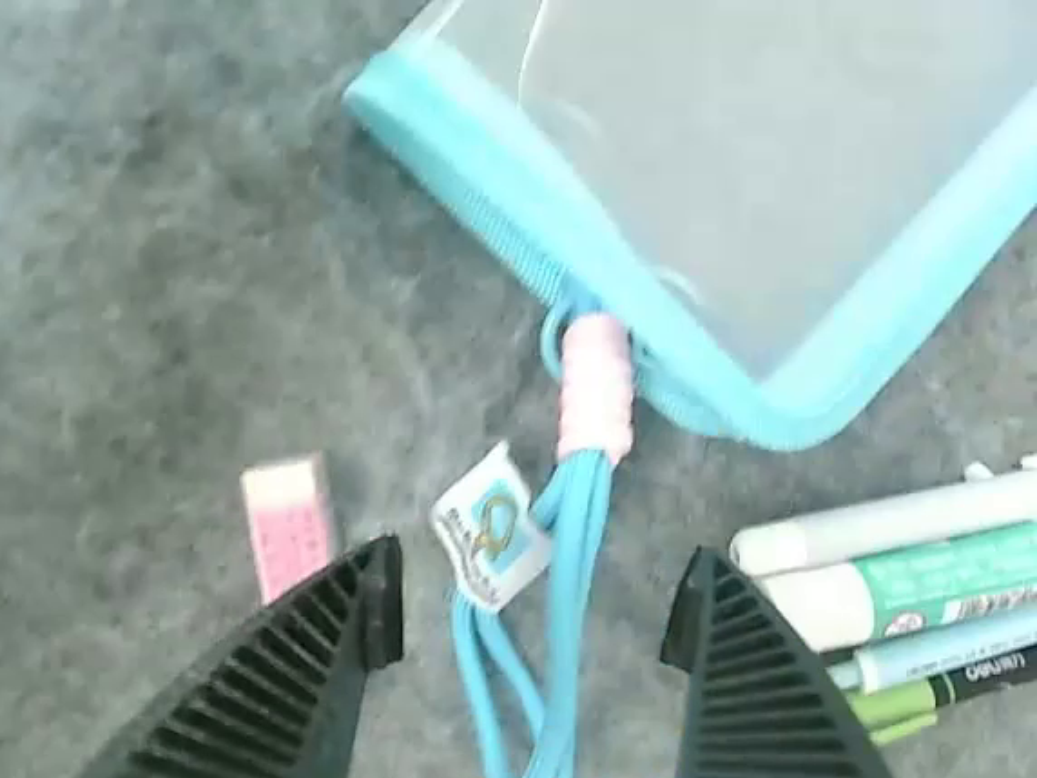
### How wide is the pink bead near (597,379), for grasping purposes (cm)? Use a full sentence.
The span of the pink bead near (597,379) from edge to edge is 1.6 cm.

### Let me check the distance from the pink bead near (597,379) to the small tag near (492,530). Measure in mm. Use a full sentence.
The direct distance between the pink bead near (597,379) and the small tag near (492,530) works out to 45 mm.

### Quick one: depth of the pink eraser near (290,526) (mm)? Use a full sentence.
The camera is separated from the pink eraser near (290,526) by 177 mm.

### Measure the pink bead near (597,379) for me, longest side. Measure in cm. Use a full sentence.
The estimate for the length of the pink bead near (597,379) is 3.0 cm.

